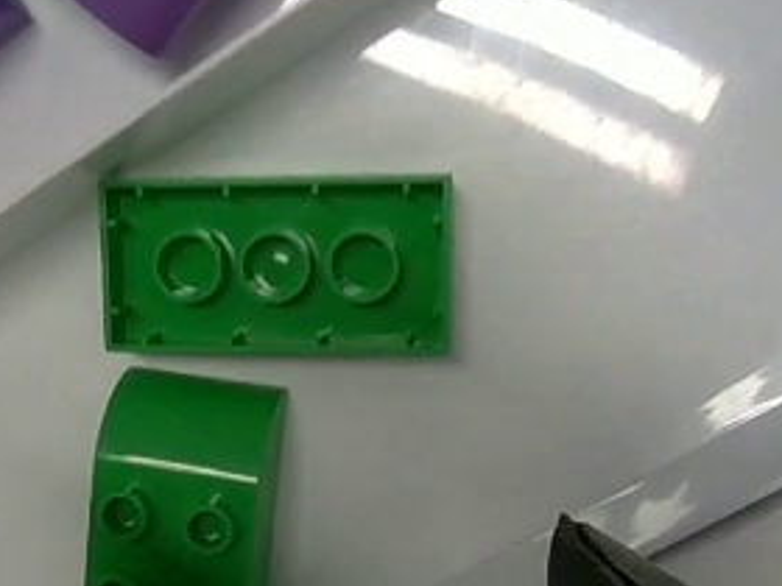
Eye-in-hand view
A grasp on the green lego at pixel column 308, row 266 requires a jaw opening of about 3.2 centimeters.
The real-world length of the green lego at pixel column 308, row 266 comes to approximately 6.4 centimeters.
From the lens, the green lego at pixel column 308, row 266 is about 19.8 centimeters away.
